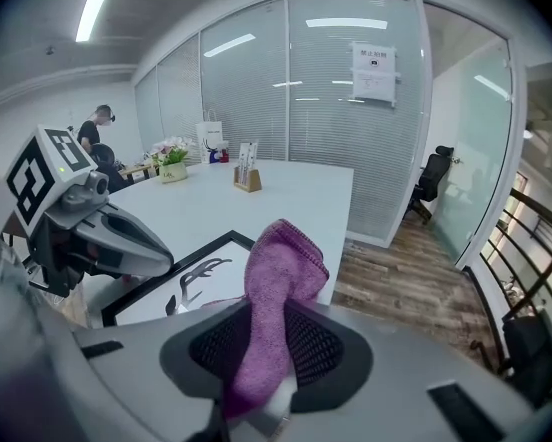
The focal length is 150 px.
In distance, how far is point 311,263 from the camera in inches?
4.96

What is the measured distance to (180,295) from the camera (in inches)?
5.07

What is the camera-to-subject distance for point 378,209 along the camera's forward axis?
1.245m

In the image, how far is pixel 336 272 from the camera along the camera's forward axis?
0.171 m

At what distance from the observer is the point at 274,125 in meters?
1.323

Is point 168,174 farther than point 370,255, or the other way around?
point 370,255

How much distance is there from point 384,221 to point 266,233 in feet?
4.985

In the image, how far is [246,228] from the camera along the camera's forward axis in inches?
10.03

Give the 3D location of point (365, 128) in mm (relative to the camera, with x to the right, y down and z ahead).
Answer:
(713, -738, 1015)

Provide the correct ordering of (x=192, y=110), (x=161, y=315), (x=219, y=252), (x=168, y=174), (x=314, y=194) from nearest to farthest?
(x=161, y=315) → (x=219, y=252) → (x=314, y=194) → (x=168, y=174) → (x=192, y=110)

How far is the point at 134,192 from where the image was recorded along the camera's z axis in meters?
0.488

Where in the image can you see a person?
(98, 127)

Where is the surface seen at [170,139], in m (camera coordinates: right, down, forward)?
(-0.440, -0.352, 0.516)

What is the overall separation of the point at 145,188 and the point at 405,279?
184.6 centimetres

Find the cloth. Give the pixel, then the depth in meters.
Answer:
[280,276], 0.113 meters

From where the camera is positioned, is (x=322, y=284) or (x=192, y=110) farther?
(x=192, y=110)

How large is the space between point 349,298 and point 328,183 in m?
0.822

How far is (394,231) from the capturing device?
1.244m

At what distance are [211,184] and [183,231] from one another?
30.3 cm
